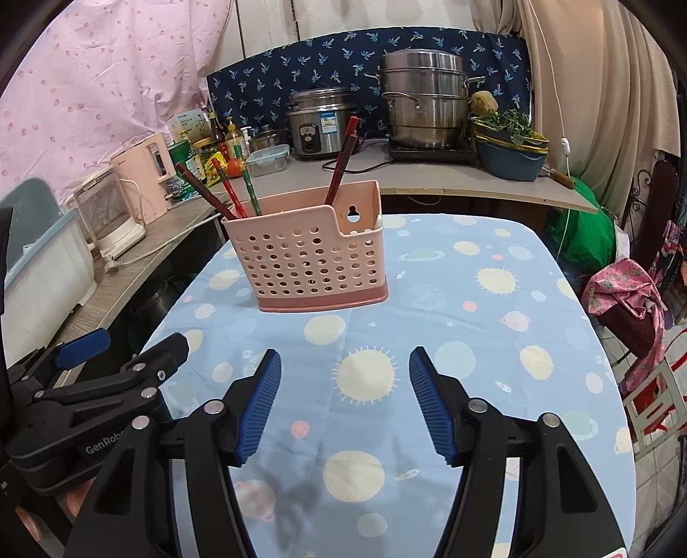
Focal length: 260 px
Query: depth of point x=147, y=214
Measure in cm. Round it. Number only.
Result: 59
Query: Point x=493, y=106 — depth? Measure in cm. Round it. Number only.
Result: 65
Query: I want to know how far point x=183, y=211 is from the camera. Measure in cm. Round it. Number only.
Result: 61
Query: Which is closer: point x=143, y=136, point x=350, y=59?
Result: point x=143, y=136
